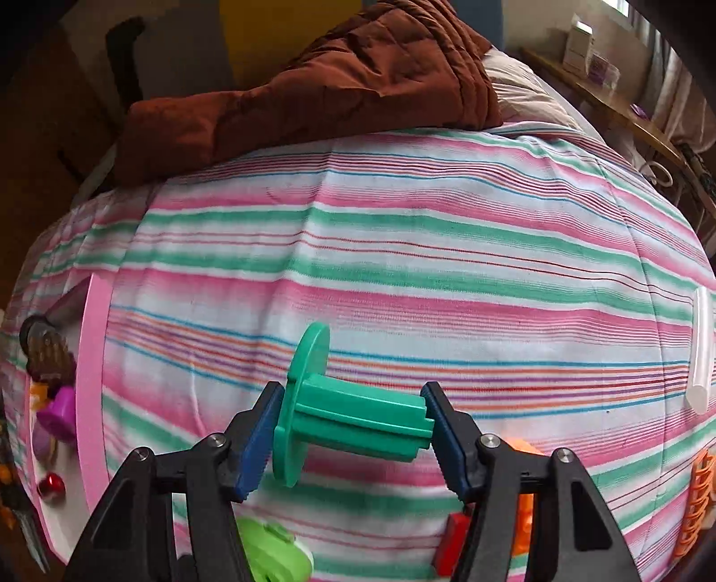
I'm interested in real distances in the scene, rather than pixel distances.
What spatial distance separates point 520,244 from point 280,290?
0.173m

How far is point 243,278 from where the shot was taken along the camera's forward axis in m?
0.179

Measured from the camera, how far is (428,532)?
107 mm

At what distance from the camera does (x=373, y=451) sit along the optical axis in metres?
0.094

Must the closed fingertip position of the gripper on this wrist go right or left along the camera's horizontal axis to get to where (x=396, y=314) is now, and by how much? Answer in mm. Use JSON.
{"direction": "right", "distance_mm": 25}

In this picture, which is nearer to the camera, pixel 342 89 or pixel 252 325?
pixel 252 325

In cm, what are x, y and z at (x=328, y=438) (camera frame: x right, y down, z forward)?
(-0.9, 4.7, 9.4)

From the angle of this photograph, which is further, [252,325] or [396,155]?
[396,155]

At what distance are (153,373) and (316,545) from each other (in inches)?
6.10

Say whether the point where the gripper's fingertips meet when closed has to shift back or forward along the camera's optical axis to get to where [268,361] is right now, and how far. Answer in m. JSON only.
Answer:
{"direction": "forward", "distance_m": 0.024}

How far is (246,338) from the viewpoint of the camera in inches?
6.34

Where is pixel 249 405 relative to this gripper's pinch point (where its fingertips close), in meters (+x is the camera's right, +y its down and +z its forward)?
(-0.060, 0.017, 0.014)

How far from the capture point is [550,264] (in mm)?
161

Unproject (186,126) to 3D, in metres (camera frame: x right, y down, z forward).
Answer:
(-0.175, -0.197, 0.201)

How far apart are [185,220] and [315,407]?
218 millimetres

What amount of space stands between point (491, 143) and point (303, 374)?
0.282m

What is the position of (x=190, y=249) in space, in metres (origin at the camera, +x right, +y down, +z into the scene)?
(-0.134, -0.052, 0.196)

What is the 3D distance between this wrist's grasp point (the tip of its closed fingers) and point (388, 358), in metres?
0.030

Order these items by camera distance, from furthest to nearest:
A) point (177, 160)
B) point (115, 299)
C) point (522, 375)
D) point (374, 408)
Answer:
point (177, 160) → point (115, 299) → point (522, 375) → point (374, 408)

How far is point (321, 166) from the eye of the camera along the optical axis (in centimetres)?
21.8

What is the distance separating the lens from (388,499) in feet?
0.387

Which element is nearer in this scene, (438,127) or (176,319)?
(176,319)

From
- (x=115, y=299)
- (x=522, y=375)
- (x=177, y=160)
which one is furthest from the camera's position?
(x=177, y=160)

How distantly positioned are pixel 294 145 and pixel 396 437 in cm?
26.9

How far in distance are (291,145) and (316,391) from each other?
247 mm

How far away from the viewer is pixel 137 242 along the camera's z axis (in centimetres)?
20.7

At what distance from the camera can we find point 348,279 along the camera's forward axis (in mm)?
171
